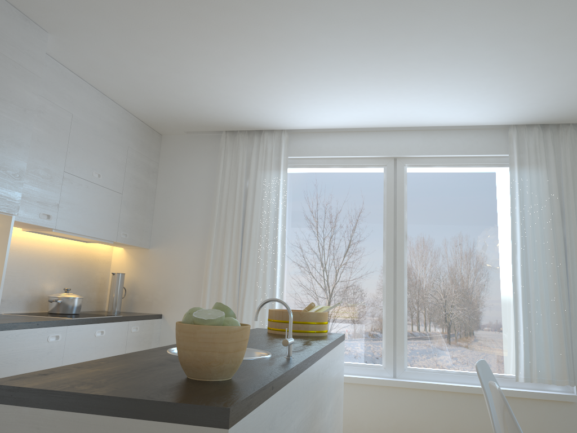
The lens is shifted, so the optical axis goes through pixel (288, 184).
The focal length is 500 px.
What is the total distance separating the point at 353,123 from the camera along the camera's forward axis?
14.6 feet

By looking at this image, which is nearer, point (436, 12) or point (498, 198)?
point (436, 12)

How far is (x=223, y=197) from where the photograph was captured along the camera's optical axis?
15.5 ft

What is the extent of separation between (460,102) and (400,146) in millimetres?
796

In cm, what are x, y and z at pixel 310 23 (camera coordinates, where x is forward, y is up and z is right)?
(286, 93, 12)

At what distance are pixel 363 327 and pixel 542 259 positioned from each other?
5.15 feet

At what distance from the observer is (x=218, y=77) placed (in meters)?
3.64

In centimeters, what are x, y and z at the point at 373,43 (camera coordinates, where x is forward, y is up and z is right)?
(305, 86, 52)

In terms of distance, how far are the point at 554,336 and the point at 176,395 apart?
12.0 ft

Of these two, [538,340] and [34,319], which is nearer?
[34,319]

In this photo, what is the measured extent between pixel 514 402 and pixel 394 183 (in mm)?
2013

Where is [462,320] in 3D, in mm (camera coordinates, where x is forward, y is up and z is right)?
(4197, -1140, 1468)

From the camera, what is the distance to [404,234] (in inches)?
175

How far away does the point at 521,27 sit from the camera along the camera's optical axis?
9.17 feet

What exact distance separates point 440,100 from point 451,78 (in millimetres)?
396

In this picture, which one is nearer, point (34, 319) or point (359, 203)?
point (34, 319)

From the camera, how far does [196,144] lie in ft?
16.3

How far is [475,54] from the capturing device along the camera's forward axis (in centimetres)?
312

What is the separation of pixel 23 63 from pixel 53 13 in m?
0.34

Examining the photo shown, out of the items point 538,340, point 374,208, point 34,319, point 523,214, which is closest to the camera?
point 34,319

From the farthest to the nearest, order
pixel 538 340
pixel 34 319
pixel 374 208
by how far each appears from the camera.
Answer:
pixel 374 208
pixel 538 340
pixel 34 319

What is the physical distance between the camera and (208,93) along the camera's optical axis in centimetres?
394

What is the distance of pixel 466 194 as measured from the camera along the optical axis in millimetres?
4420
